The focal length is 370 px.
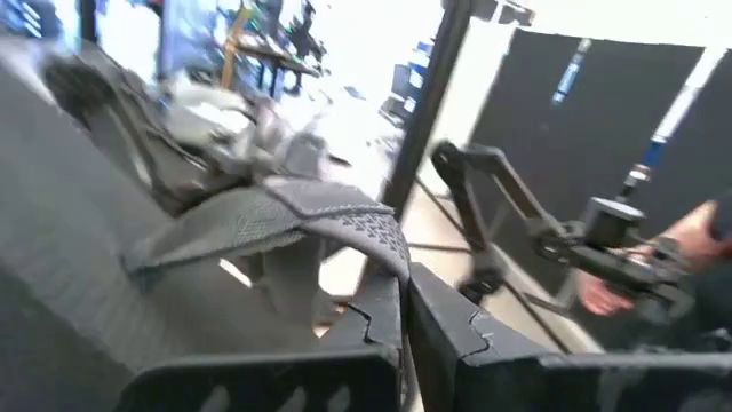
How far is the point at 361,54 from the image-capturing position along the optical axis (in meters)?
3.988

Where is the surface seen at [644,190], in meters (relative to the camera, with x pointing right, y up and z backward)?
(1.636, 0.112, -2.176)

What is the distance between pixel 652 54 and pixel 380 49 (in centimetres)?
254.4

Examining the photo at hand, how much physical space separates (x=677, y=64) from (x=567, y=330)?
1730 mm

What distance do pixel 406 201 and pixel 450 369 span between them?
52.0 centimetres

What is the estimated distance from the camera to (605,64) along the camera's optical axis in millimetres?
2464

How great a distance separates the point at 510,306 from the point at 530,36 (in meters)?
2.242

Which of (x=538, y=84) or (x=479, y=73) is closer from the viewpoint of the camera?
(x=538, y=84)

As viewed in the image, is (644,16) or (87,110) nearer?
(87,110)

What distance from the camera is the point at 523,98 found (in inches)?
122.32

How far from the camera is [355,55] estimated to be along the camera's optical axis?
396.9 cm

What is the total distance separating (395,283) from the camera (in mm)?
88

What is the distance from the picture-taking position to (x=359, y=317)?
0.230 ft

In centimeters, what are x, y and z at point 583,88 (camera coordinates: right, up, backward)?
(151.5, 85.1, -258.8)

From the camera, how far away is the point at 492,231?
344.6 centimetres

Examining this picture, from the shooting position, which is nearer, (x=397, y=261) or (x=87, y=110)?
(x=397, y=261)

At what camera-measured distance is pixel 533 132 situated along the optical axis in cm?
298.1
